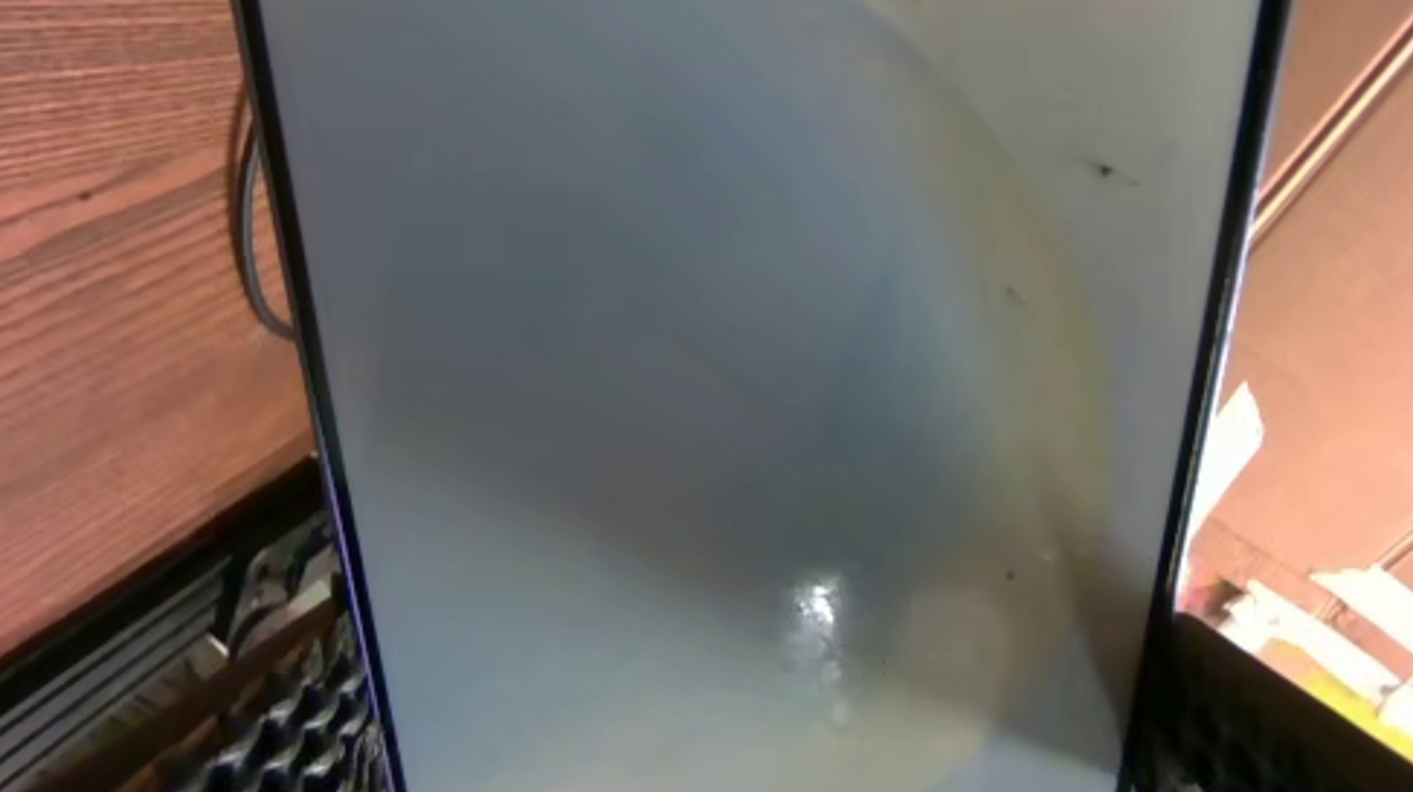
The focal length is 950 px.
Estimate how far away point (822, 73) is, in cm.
6.8
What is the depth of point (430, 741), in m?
0.089
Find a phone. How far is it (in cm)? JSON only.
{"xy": [761, 79], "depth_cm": 6.8}
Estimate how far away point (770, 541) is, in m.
0.081
